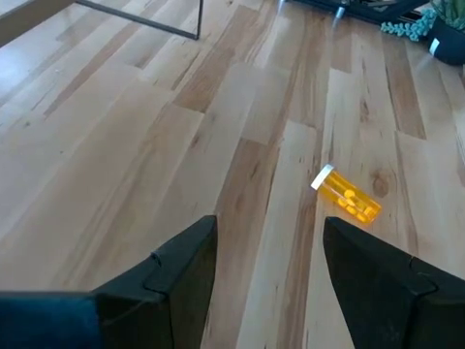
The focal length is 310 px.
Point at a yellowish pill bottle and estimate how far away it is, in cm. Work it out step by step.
Pixel: (330, 184)
Endpoints: (319, 174), (374, 218)
Span in the image = √((374 - 319)² + (218 - 174)²) = 70 px
Actual span ≈ 6.4 cm
Distance from the camera = focal length · actual span / span in the image = 310 · 6.4 / 70 = 28.3 cm
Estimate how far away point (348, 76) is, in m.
0.453
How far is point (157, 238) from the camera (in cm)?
24.6
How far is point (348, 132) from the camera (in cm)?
37.1
